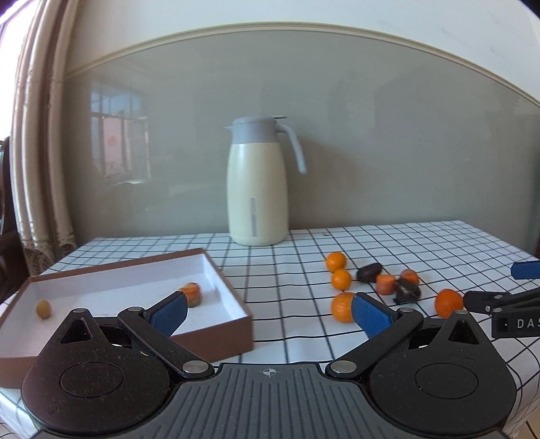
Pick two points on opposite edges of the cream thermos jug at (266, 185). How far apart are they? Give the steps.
Physical size ≈ 27.2 cm
Edge pixels: (265, 117), (267, 245)
Size in pixels = √((267 - 265)² + (245 - 117)²) = 128 px
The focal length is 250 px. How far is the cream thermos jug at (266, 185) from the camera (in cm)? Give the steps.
Distance from the camera = focal length × physical size / size in pixels = 250 × 27.2 / 128 = 53.1 cm
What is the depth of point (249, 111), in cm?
58.5
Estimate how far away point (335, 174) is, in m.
0.633
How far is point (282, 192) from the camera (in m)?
0.537
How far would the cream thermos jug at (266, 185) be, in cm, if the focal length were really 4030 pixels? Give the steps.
Distance from the camera = focal length × physical size / size in pixels = 4030 × 27.2 / 128 = 856.4 cm
